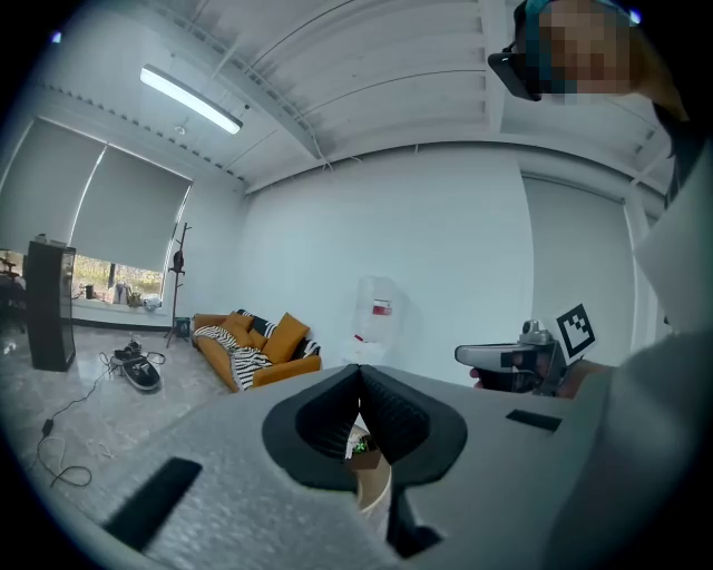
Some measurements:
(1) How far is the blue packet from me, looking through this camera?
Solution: I can't find the blue packet in this picture.
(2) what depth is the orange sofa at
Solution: 163 cm
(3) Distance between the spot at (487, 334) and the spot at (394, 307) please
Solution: 71 cm
